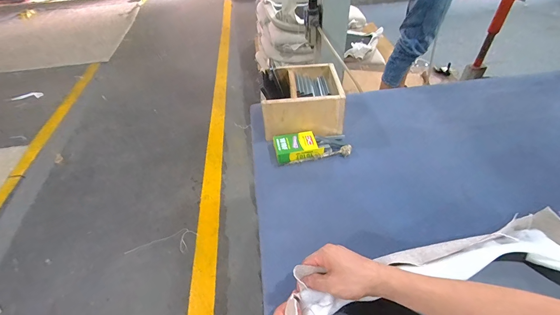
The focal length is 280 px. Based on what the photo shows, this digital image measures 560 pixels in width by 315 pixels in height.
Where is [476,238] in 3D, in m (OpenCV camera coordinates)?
(0.360, 0.149, 0.519)

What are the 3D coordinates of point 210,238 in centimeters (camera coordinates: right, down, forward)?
(-35.7, 41.5, 145.2)

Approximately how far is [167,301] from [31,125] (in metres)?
1.822

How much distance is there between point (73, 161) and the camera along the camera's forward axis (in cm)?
186.8

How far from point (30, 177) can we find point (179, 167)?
945 millimetres

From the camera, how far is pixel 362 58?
2.135 meters

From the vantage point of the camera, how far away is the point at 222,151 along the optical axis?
1888 mm

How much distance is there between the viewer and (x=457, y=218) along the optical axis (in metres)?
0.623

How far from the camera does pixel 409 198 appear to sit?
66.2cm

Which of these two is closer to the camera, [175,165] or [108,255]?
[108,255]

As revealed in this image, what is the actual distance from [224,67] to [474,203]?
8.018 ft

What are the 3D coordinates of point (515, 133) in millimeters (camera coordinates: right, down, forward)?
(649, -65, 781)

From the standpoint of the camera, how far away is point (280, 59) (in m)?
2.118

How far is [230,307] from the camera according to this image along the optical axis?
4.006 ft

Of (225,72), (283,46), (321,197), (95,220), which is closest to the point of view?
(321,197)

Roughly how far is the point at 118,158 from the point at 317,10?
1.554 meters

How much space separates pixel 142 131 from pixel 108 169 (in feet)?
1.388

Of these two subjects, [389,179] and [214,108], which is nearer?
[389,179]

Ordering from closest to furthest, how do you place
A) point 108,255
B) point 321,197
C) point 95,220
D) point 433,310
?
point 433,310
point 321,197
point 108,255
point 95,220

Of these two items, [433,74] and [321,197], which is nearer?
[321,197]

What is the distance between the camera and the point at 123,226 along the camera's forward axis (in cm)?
155.9

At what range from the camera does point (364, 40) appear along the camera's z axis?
7.509 feet

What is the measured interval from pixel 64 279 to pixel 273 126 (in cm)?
134.6
